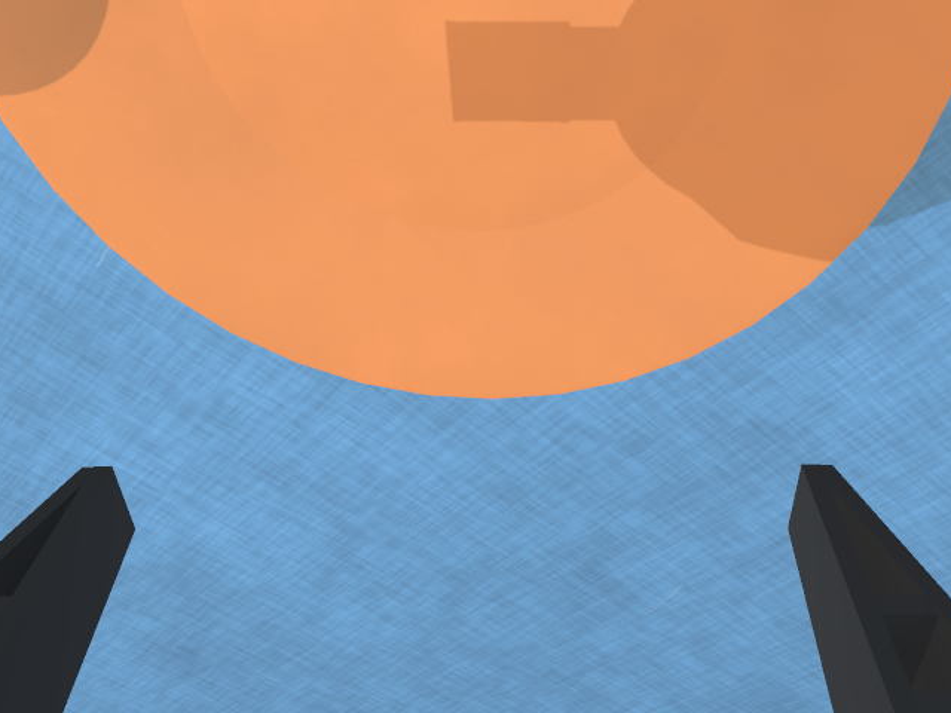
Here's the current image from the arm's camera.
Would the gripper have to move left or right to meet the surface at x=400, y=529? Going by the photo, left.
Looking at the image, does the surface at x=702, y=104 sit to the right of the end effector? yep
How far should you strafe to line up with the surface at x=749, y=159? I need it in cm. Around 7.2 cm right.
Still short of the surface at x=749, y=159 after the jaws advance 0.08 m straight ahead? yep
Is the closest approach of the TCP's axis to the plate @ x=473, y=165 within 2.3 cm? nope
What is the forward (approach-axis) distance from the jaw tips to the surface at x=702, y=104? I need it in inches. 7.4 in forward.
